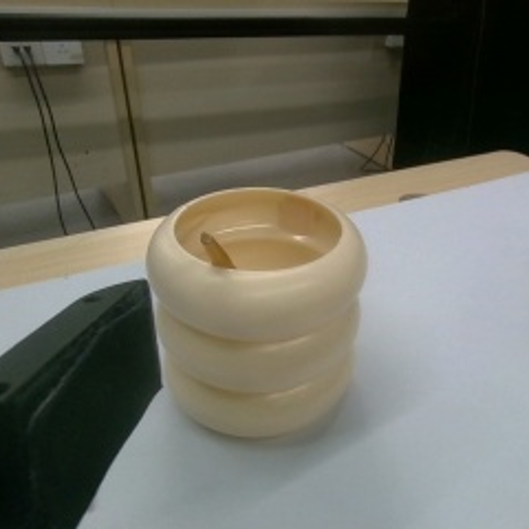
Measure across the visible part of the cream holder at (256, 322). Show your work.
Real size ≈ 12.6 cm
Edges: (255, 188), (255, 435)
Size in pixels = 435 - 188 = 247 px
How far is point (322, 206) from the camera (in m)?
0.245
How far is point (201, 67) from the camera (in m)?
1.391
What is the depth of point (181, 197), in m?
1.586
